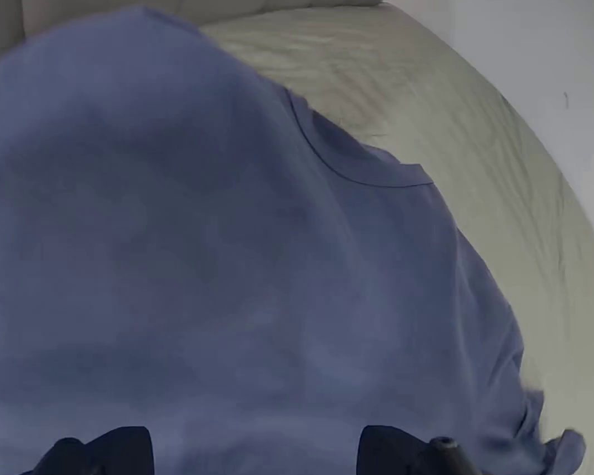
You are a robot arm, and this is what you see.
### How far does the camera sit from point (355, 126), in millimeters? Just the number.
282

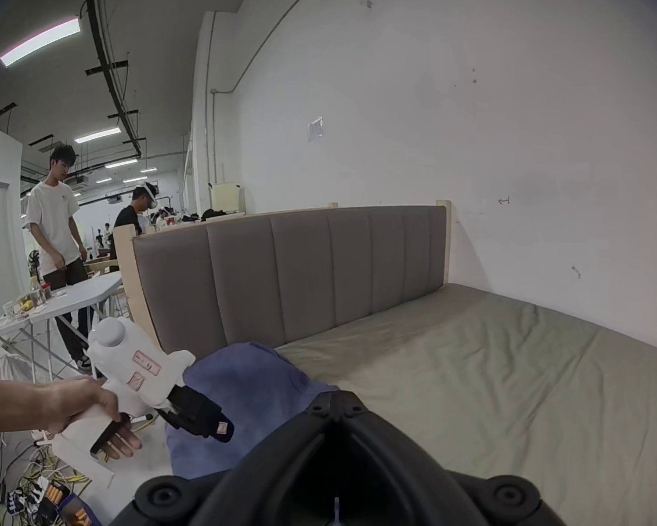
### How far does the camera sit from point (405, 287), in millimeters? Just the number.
904

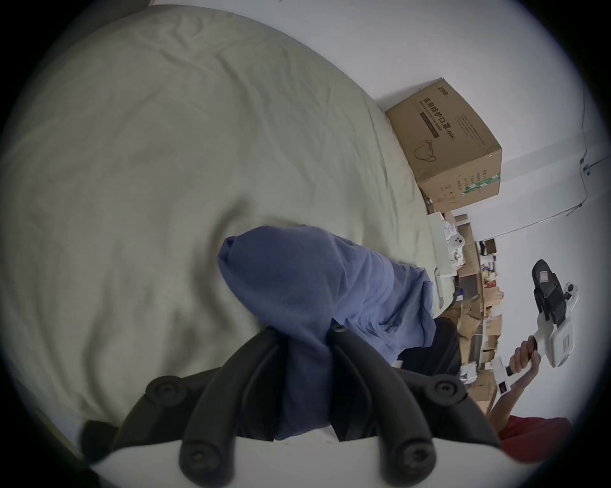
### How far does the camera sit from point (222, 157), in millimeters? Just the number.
158

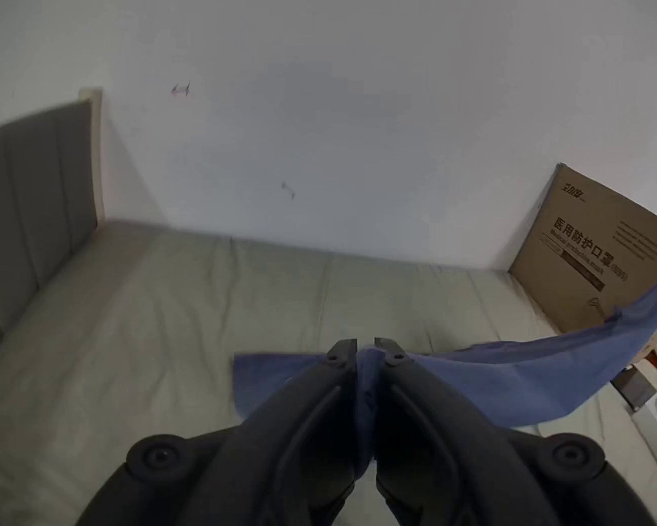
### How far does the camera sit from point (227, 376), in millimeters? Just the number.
451

